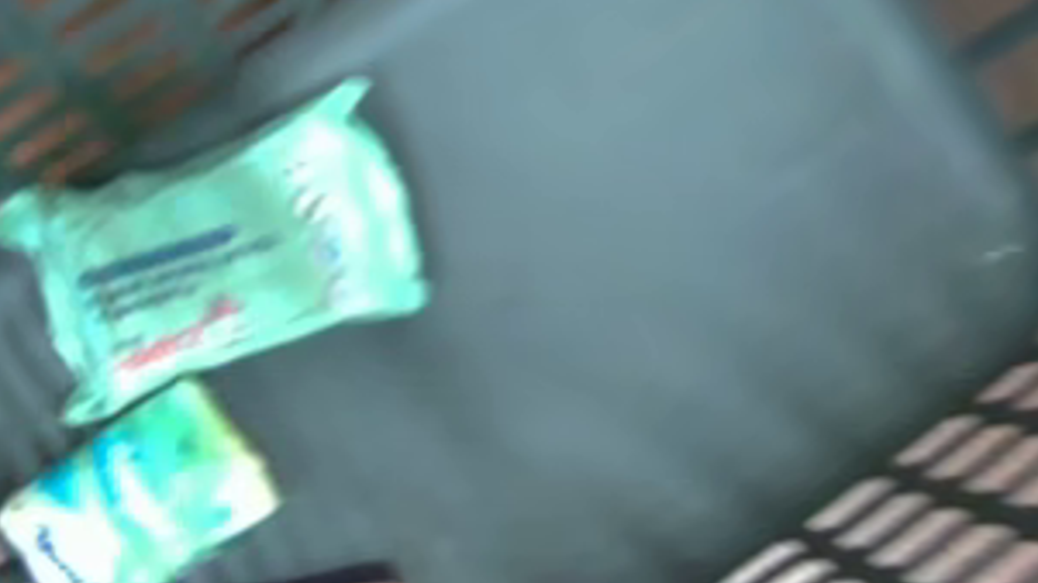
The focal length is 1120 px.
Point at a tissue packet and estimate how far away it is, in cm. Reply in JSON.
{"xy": [156, 491], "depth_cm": 34.6}
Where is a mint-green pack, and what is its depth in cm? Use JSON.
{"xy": [212, 257], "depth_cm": 35.3}
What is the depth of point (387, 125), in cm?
38.9
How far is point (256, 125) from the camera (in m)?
0.387
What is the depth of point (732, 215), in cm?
39.6
